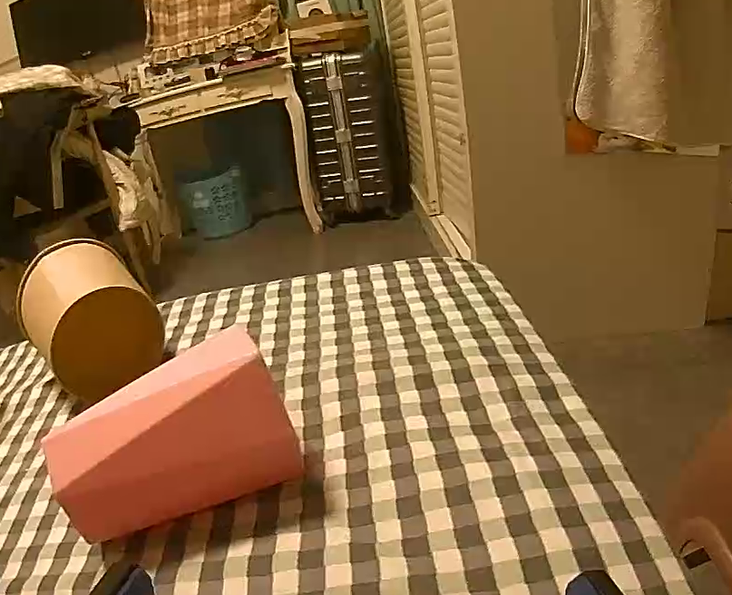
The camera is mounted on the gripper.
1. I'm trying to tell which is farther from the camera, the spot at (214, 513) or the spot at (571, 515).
The spot at (214, 513) is more distant.
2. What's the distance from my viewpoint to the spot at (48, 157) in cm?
The depth is 132.8 centimeters.
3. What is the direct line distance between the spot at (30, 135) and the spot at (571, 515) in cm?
My estimate is 158.4 centimeters.
